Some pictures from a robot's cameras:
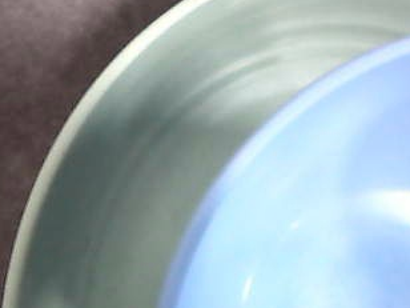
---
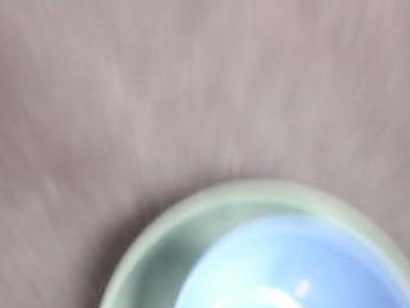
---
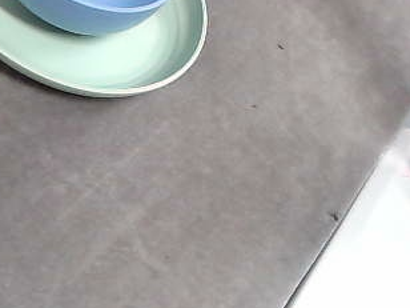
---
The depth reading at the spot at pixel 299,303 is 41.1 cm.
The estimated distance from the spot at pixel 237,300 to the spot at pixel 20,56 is 21.5 cm.
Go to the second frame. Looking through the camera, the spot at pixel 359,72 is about 44.7 cm away.
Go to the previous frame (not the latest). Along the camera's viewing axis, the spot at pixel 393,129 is 43.8 cm out.
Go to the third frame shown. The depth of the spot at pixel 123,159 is 40.3 cm.
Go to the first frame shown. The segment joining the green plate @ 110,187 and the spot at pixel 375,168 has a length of 6.8 cm.
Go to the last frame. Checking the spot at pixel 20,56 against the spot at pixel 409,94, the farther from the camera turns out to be the spot at pixel 409,94.
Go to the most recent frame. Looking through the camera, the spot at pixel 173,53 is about 46.4 cm away.
